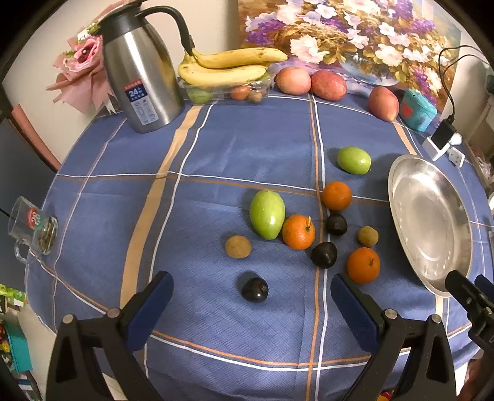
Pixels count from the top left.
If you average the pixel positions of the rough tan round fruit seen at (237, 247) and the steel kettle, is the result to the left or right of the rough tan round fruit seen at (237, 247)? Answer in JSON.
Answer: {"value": "left"}
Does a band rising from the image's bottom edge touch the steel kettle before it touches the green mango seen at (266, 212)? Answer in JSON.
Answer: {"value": "no"}
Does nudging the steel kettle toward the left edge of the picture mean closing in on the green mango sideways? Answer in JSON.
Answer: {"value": "no"}
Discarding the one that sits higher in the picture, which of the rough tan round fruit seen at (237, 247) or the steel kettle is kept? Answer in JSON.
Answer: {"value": "the rough tan round fruit"}
